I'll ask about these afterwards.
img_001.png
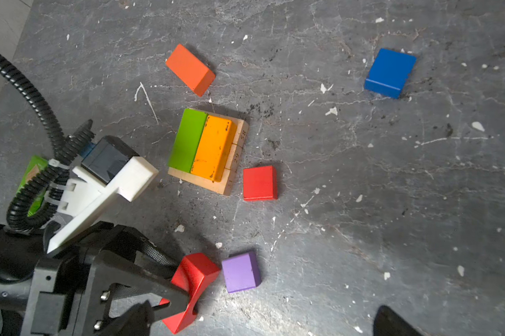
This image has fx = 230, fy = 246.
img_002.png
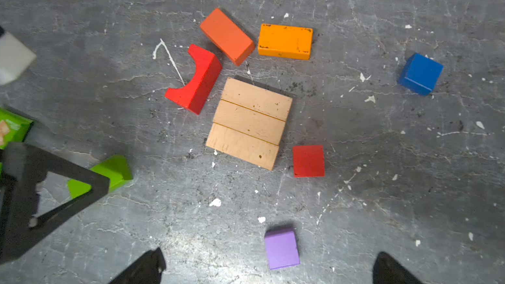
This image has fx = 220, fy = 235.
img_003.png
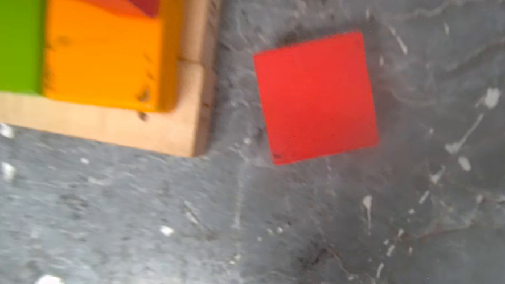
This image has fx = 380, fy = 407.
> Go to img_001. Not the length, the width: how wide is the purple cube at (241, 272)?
3.4 centimetres
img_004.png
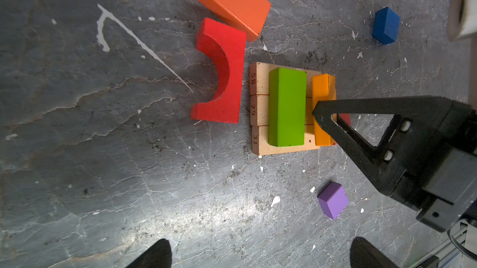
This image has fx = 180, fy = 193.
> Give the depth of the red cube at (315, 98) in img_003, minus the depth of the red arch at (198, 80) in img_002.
-11.9 centimetres
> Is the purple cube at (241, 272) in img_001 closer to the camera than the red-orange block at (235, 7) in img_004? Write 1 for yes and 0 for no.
0
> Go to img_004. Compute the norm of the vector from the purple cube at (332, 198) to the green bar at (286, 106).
12.5 centimetres
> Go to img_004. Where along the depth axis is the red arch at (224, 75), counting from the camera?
13.7 centimetres
